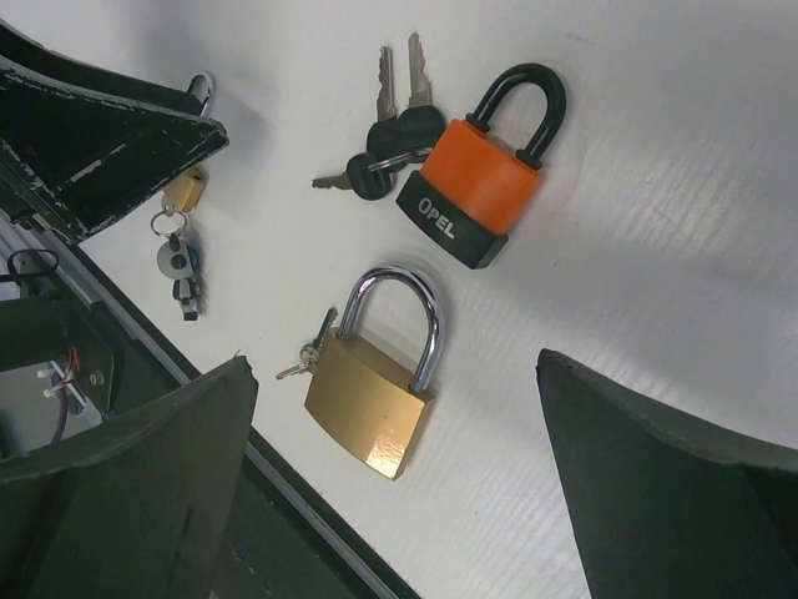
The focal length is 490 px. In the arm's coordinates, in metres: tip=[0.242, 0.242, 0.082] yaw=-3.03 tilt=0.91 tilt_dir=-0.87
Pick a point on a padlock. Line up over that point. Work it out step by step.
Padlock: pixel (471, 187)
Going straight down, the gripper lands at: (497, 324)
Error right in the image ≈ -0.001 m
Error up in the image ≈ 0.055 m
Image right, in the arm's axes = (cos(yaw), sin(yaw)) = (cos(-3.03), sin(-3.03)) = (-0.994, -0.111)
Image up, in the arm's axes = (-sin(yaw), cos(yaw)) = (0.111, -0.994)
Move = error right × image right + error up × image up = -0.001 × (-0.994, -0.111) + 0.055 × (0.111, -0.994) = (0.007, -0.055) m
Goal = tip + move = (0.242, 0.242) + (0.007, -0.055) = (0.249, 0.187) m
Length of the move = √(0.007² + (-0.055)²) = 0.055 m
Lined up before moving (within 0.02 m)? 0.055 ≥ 0.02, so no
